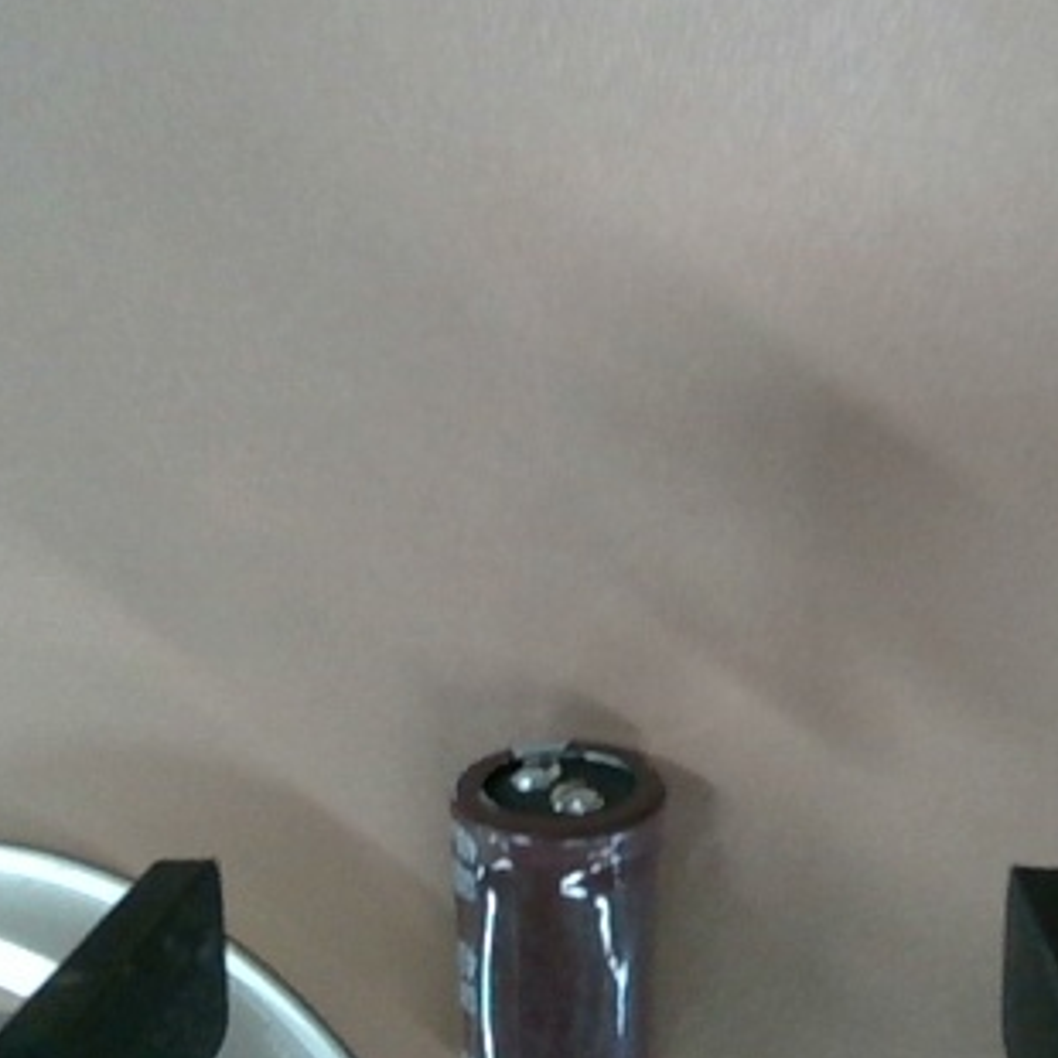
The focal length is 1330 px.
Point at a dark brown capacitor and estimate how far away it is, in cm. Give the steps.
Position in the image: (554, 817)
Edge pixels: (462, 989), (646, 989)
Apparent size = 646 - 462 = 184 px
Actual size ≈ 2.5 cm
Distance from the camera = focal length * actual size / apparent size = 1330 * 2.5 / 184 = 18.1 cm
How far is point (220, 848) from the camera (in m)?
0.211
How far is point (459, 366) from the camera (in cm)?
18.7
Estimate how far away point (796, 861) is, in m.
0.189
